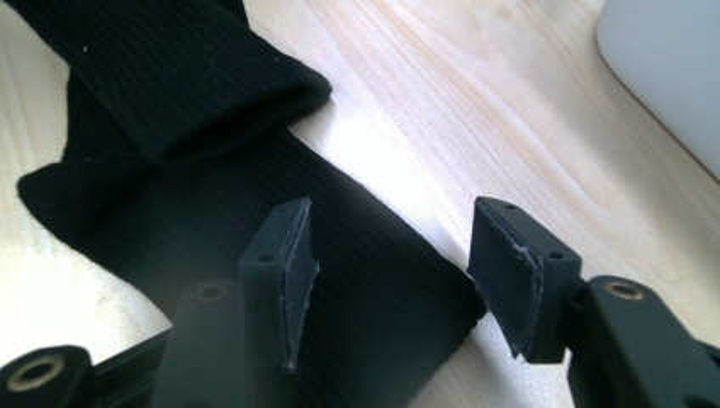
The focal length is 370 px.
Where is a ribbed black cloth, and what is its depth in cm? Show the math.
Position in the image: (179, 167)
Edges: (136, 285), (319, 75)
Size in the image = √((319 − 136)² + (285 − 75)²) = 279 px
Actual size ≈ 9.3 cm
Depth = focal length × actual size / size in the image = 370 × 9.3 / 279 = 12.3 cm
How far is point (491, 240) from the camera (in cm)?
8.6
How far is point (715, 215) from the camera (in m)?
0.124
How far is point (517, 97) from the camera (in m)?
0.144
